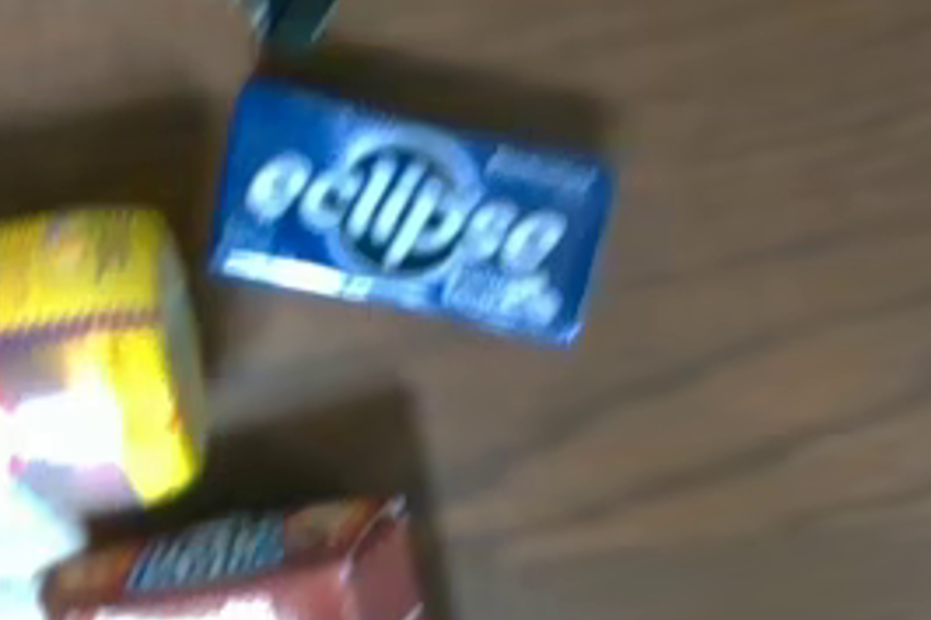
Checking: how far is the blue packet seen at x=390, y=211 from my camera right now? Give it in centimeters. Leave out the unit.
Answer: 22.6
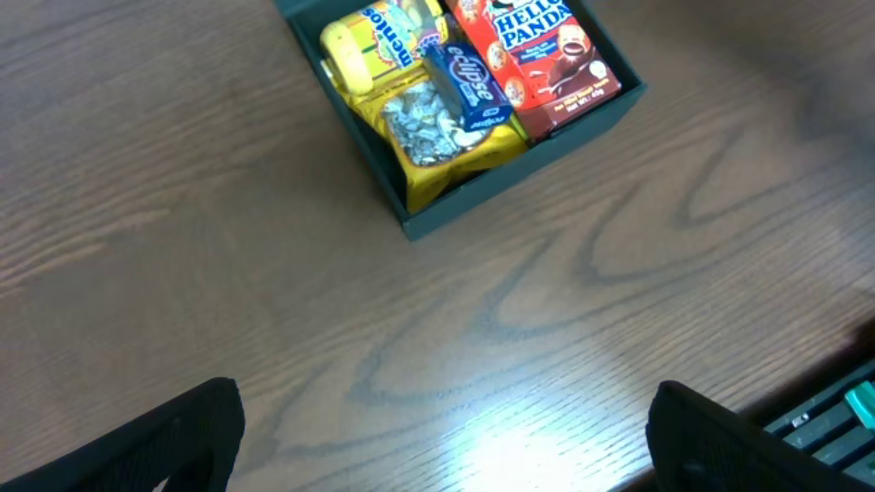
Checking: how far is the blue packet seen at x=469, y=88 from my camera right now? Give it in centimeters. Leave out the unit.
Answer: 33.2
